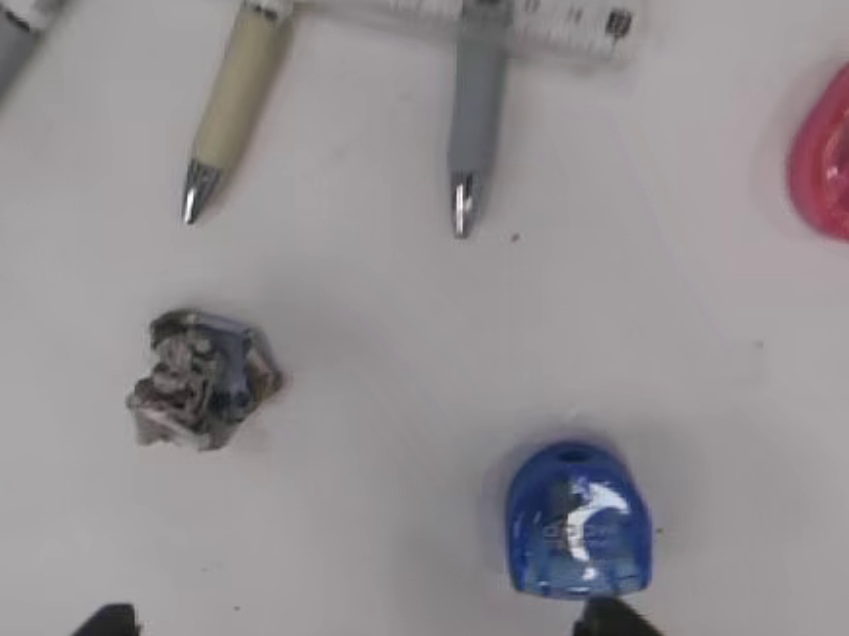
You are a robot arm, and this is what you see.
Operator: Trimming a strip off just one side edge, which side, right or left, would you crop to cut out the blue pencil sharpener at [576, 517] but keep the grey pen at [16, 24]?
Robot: Right
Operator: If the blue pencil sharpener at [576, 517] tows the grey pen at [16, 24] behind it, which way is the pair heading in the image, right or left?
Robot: Right
